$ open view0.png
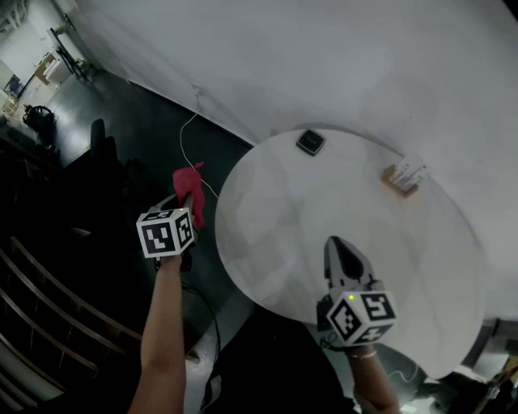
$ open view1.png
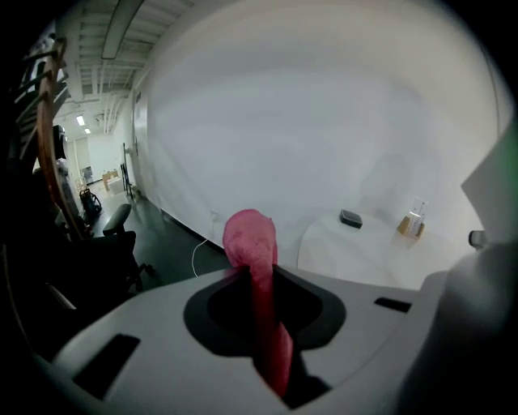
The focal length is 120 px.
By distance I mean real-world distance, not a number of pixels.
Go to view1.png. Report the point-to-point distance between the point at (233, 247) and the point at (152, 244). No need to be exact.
The 3D distance between the point at (233, 247) and the point at (152, 244) comes to 148 cm.

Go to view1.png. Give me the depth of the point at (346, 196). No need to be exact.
The depth of the point at (346, 196) is 46 cm.

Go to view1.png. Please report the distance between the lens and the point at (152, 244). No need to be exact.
From where the picture was taken, the point at (152, 244) is about 102 cm away.

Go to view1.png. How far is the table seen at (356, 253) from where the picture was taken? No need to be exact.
The depth of the table seen at (356, 253) is 21 cm.

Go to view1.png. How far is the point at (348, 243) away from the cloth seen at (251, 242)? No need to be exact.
Measured in 3D, the distance from the point at (348, 243) to the cloth seen at (251, 242) is 27 cm.

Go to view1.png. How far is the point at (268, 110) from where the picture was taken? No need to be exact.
The camera's distance to the point at (268, 110) comes out to 46 cm.

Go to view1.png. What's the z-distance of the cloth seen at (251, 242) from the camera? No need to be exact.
The cloth seen at (251, 242) lies at roughly 10 cm from the camera.

